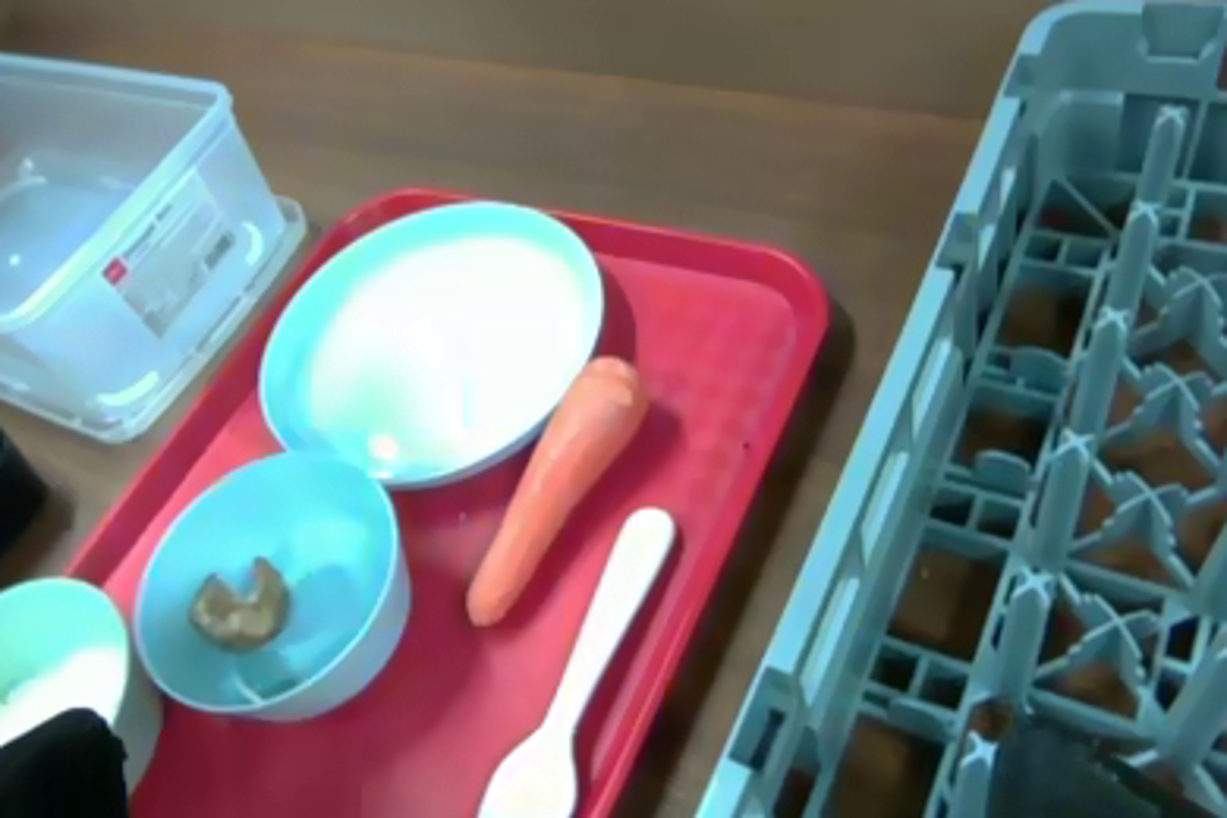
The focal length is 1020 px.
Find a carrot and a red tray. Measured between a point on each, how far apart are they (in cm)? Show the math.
Carrot: pixel (602, 410), depth: about 44.6 cm
Red tray: pixel (369, 772), depth: about 40.8 cm
Offset in the image plane: about 17.3 cm
Depth offset = 44.6 - 40.8 = 3.8 cm
Total distance = sqrt(offset in the image plane^2 + depth offset^2) = sqrt(17.3^2 + 3.8^2) = 17.7 cm
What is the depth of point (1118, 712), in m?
0.34
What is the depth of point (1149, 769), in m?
0.33
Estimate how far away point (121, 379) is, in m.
0.55
